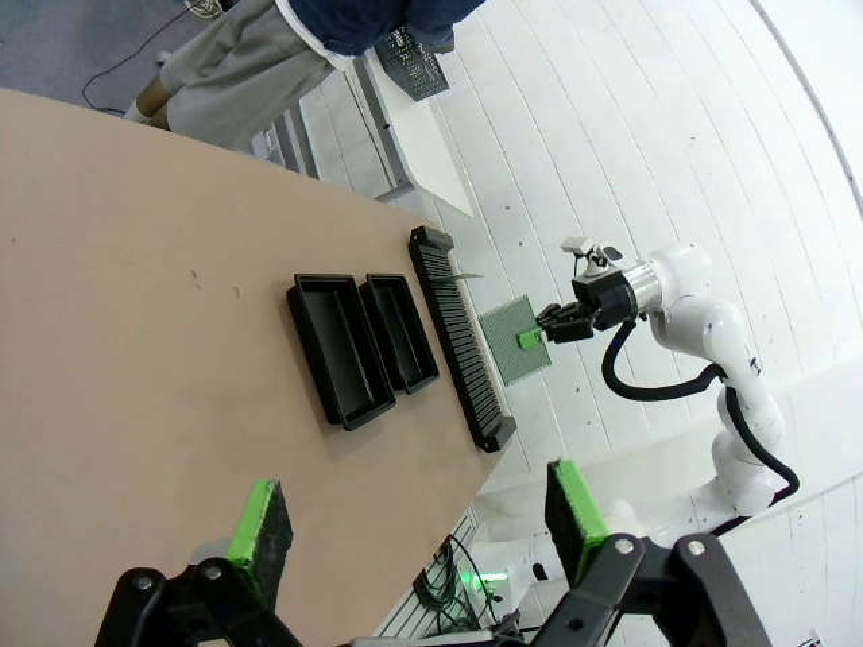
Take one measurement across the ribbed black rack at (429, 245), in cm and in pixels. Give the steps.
Actual size ≈ 48.0 cm
Edge pixels: (423, 226), (499, 448)
Size in the image = sqrt((499 - 423)^2 + (448 - 226)^2) = 235 px
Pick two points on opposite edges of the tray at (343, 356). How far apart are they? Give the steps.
Actual size ≈ 18.9 cm
Edge pixels: (315, 276), (366, 422)
Size in the image = sqrt((366 - 315)^2 + (422 - 276)^2) = 155 px
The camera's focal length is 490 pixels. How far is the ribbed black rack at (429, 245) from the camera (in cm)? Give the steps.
Distance = focal length * actual size / size in the image = 490 * 48.0 / 235 = 100.1 cm
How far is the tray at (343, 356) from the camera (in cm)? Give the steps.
Distance = focal length * actual size / size in the image = 490 * 18.9 / 155 = 59.7 cm
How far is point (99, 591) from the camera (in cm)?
23.7
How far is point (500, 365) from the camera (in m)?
0.68
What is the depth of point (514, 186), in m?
2.13
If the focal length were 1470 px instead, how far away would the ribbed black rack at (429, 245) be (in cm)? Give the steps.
Distance = focal length * actual size / size in the image = 1470 * 48.0 / 235 = 300.3 cm
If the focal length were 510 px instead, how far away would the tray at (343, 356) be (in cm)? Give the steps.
Distance = focal length * actual size / size in the image = 510 * 18.9 / 155 = 62.2 cm
